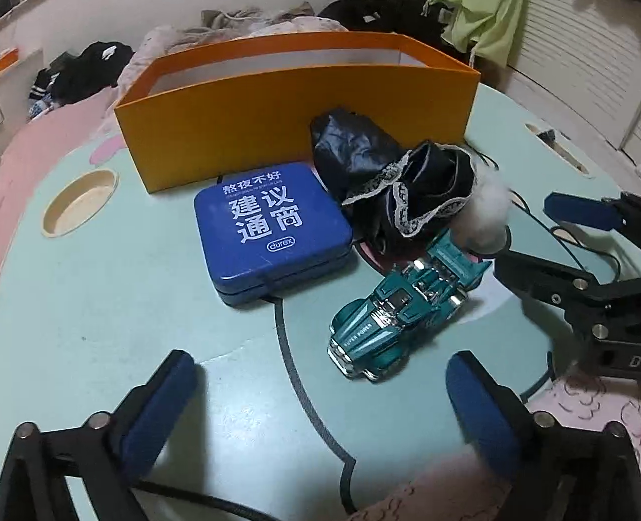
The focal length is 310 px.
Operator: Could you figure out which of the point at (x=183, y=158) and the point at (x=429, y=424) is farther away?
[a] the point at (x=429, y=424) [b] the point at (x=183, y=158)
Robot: b
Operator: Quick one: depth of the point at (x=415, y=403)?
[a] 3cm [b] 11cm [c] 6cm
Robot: b
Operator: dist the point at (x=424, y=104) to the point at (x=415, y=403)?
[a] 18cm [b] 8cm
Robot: a
